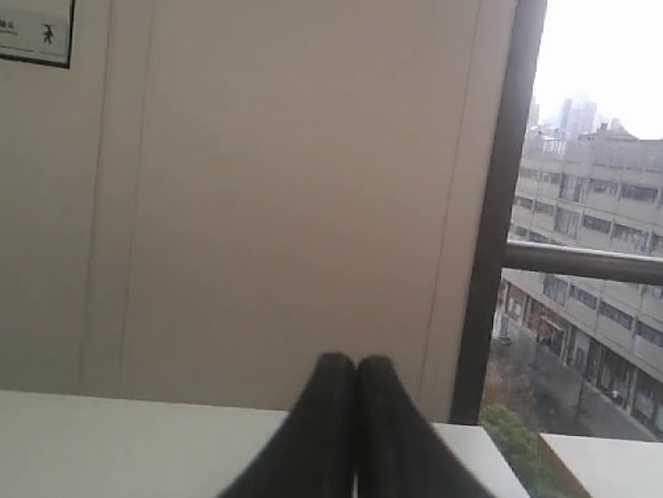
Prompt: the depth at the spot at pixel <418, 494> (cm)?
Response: About 7.4 centimetres.

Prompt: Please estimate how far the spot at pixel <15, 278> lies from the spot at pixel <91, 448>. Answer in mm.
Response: About 332 millimetres.

